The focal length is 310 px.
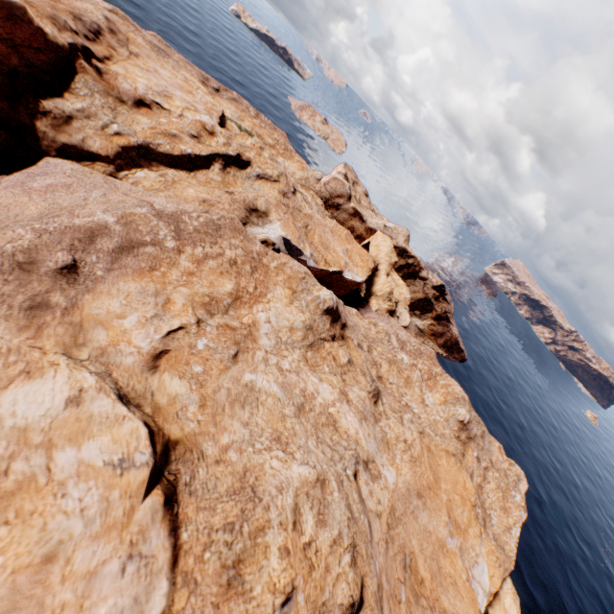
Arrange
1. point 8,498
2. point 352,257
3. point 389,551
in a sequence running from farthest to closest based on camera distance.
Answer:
point 352,257 → point 389,551 → point 8,498

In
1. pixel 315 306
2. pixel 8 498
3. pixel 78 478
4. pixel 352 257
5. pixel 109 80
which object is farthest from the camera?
pixel 352 257

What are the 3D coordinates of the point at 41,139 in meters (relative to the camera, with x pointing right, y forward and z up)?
(-19.05, 22.05, 12.02)

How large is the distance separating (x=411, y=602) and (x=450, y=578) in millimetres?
4419

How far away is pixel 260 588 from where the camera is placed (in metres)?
12.1

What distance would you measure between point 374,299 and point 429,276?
24.1 meters

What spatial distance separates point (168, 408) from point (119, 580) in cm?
656

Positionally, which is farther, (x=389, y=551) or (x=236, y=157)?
(x=236, y=157)

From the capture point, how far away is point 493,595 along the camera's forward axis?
30484 millimetres

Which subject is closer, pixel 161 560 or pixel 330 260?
pixel 161 560

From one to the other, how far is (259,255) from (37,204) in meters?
14.7

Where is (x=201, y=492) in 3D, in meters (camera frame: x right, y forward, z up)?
(-4.73, 13.84, -8.37)

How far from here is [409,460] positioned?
76.5ft

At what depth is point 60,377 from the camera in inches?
495

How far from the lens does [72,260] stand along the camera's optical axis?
15984 mm

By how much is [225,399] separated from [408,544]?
1489 cm

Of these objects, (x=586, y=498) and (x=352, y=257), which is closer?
(x=352, y=257)

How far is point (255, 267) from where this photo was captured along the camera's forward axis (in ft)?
85.1

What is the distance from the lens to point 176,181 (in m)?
29.6

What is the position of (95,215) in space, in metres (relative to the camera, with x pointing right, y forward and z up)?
(-12.44, 18.05, 5.39)

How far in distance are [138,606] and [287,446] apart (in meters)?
8.38

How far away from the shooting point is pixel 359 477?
1928 centimetres

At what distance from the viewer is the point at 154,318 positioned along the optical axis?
699 inches
